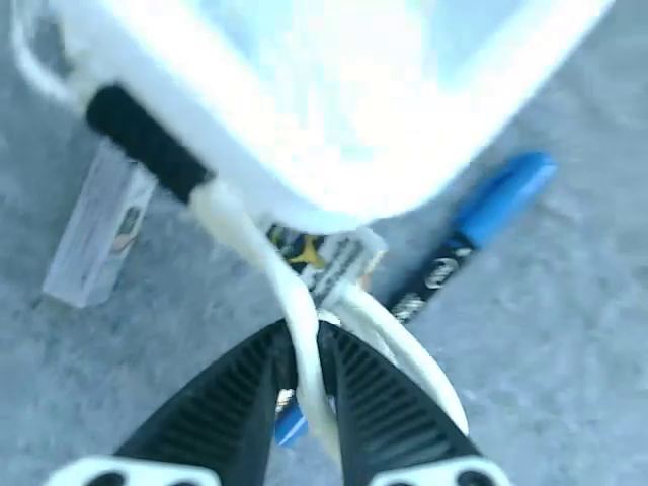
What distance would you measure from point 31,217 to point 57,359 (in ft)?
0.172

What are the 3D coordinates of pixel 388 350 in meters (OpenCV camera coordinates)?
(0.016, 0.033, 0.138)

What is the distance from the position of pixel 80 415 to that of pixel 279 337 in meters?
0.104

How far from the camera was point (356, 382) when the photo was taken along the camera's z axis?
10.0 centimetres

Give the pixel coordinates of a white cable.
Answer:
[234,215]

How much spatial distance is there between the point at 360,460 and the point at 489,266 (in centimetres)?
11.2

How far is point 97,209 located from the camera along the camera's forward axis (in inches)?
5.91

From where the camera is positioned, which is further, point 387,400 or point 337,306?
point 337,306

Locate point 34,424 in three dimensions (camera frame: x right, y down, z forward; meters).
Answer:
(-0.111, 0.067, 0.168)

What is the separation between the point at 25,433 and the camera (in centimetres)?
16.8

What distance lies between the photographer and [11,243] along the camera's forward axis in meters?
0.163

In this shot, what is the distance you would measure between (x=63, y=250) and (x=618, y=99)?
0.204 m

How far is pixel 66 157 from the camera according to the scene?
6.38 inches

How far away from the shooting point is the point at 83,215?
0.492 ft

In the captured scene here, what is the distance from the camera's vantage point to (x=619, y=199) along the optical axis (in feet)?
0.573

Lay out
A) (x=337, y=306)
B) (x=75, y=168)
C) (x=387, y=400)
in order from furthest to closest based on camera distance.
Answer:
(x=75, y=168) > (x=337, y=306) > (x=387, y=400)

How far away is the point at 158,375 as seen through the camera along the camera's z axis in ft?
0.555

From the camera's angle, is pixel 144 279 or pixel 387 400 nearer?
pixel 387 400
